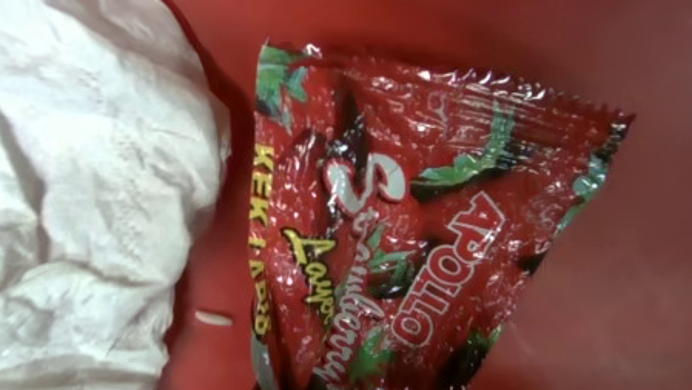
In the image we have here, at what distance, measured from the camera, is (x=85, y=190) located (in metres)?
0.080

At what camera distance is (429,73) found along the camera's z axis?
7.5 centimetres

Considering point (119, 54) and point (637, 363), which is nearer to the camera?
point (119, 54)

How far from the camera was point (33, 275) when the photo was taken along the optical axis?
0.084 metres

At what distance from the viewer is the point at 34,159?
0.079 meters

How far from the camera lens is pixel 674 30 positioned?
0.080 m

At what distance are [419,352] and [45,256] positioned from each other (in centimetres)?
7.0

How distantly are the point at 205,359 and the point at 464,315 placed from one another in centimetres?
5.3

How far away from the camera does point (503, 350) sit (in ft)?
0.347

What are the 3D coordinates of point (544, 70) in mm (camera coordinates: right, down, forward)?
(30, -19, 81)

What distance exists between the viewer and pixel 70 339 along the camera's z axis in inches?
3.40

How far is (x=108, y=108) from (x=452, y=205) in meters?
0.056

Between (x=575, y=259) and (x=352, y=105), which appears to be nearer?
(x=352, y=105)

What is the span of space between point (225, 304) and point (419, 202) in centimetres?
4.3

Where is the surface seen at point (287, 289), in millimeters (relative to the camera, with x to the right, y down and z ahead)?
(-10, 16, 84)

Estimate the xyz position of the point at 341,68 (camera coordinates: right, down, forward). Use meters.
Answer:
(-0.001, -0.018, 0.074)

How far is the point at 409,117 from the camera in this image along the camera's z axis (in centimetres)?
7.7

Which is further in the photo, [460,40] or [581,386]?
[581,386]

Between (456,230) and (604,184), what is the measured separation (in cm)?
2.9

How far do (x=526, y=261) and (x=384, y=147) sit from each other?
0.032 metres

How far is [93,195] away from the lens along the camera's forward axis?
0.080m
